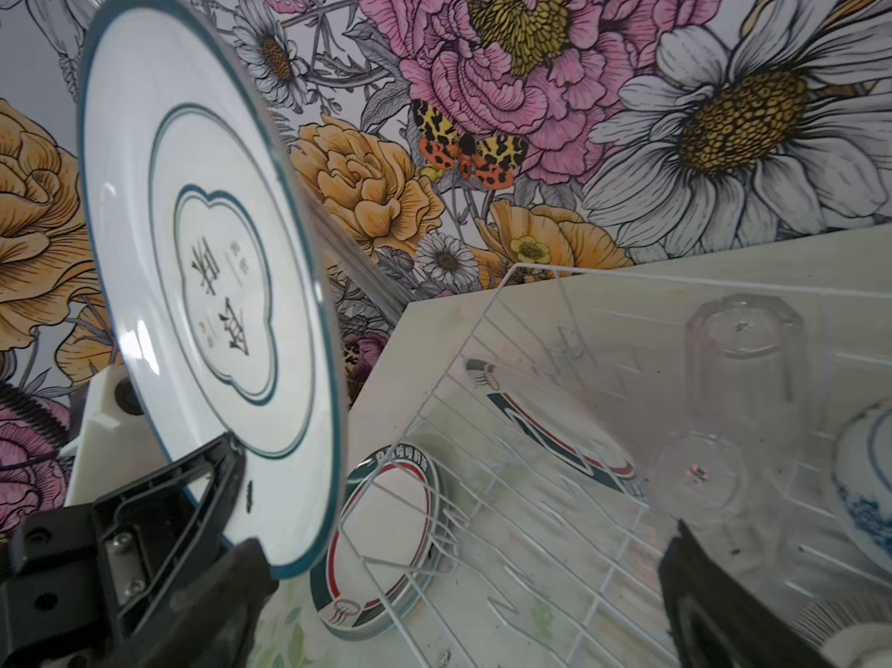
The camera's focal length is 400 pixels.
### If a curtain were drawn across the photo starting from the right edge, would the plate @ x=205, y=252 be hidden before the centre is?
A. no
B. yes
A.

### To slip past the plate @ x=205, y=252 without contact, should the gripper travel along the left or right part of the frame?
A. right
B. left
A.

